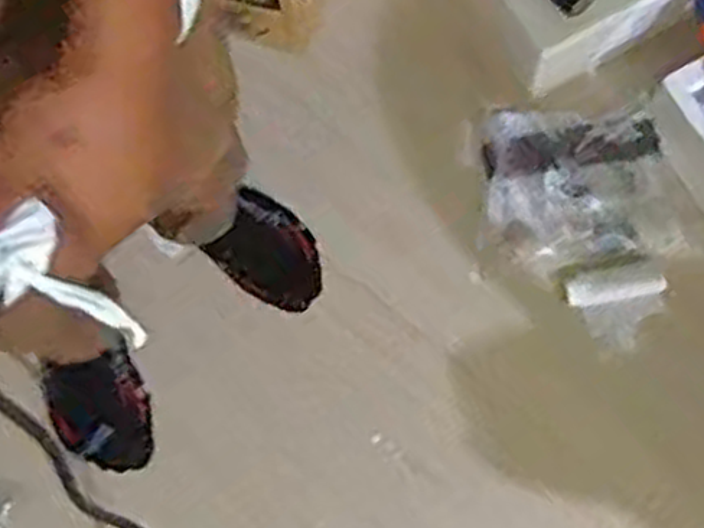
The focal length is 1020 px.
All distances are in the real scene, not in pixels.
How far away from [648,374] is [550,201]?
238mm

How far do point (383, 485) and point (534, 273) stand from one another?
1.006 feet

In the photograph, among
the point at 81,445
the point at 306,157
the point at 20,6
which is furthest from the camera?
the point at 306,157

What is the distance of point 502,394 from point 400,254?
21.1cm

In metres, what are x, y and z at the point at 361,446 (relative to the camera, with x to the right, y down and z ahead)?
(0.012, 0.213, 1.210)

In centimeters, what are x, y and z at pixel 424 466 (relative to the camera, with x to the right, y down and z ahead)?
(8.5, 23.5, 119.8)

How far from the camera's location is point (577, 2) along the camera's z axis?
1.148 m

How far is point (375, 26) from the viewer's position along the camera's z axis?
4.226 feet

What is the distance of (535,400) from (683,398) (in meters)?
0.177

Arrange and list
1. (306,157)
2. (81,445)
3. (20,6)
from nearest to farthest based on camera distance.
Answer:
(20,6) → (81,445) → (306,157)

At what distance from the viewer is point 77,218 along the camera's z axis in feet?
1.690

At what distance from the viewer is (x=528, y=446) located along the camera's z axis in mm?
1196

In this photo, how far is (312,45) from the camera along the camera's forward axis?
1296mm

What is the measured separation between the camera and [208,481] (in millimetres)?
1189

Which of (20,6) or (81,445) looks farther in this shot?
(81,445)

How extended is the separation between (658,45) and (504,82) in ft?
0.628

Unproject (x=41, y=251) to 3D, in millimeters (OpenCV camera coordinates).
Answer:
(-154, -7, 521)

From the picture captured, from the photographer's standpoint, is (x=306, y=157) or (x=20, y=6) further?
(x=306, y=157)

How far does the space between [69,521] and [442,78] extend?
68.6 cm

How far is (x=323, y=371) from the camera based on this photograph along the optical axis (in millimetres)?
1234

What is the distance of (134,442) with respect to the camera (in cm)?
118.7

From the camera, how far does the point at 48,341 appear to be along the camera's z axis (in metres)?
1.178
